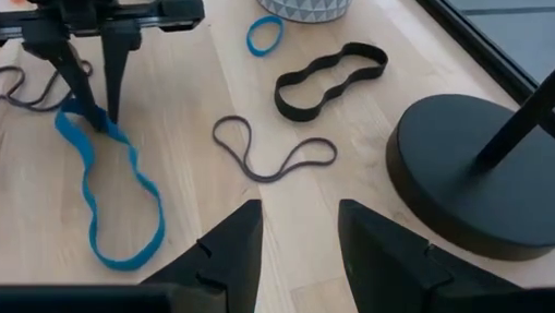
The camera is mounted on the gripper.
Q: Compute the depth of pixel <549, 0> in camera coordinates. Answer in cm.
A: 258.2 centimetres
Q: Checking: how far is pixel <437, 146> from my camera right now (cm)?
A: 28.9 centimetres
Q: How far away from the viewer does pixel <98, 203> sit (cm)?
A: 24.7 centimetres
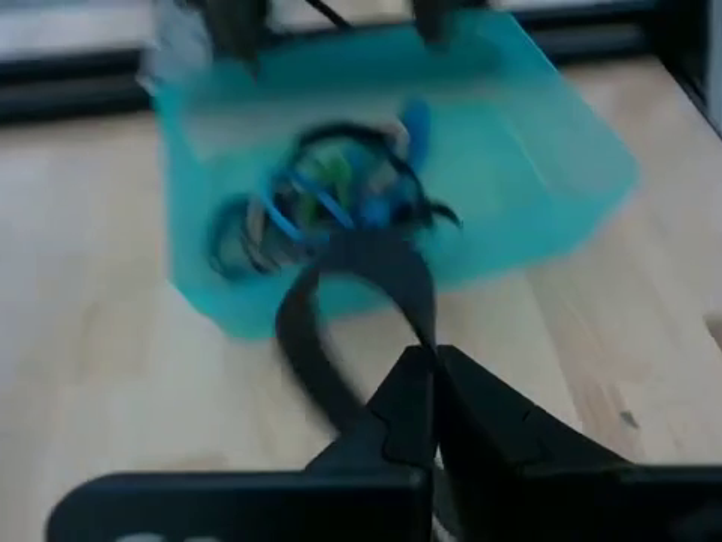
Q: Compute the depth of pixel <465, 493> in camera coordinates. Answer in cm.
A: 7.6 centimetres
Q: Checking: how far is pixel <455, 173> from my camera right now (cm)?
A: 35.3 centimetres
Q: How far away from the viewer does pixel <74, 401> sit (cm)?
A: 27.4 centimetres
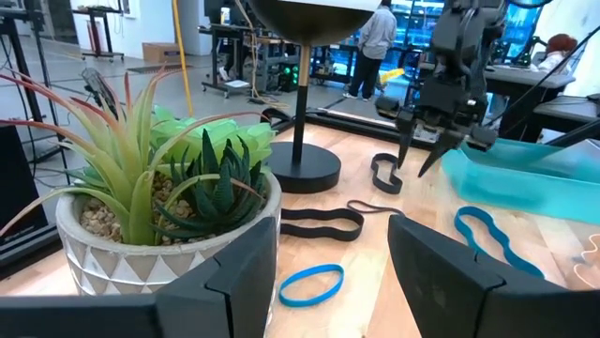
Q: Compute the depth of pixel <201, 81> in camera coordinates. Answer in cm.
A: 473.5 centimetres
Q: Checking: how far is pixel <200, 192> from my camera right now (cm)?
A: 16.8 centimetres
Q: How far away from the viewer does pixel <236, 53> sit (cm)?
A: 426.4 centimetres
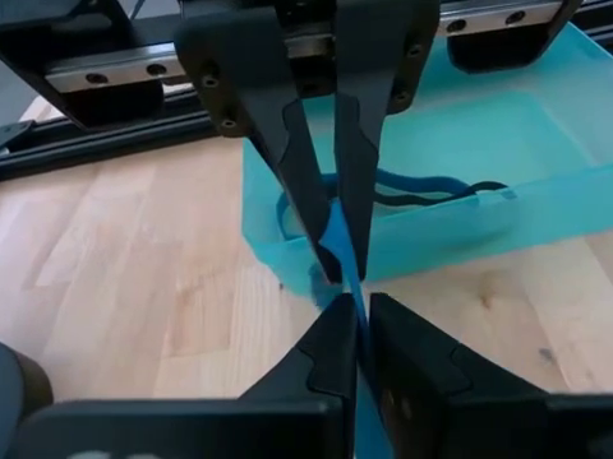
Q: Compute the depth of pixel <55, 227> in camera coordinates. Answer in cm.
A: 38.5 centimetres
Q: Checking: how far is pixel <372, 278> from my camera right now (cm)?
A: 26.7 centimetres
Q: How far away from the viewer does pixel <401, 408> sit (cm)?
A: 7.7 centimetres
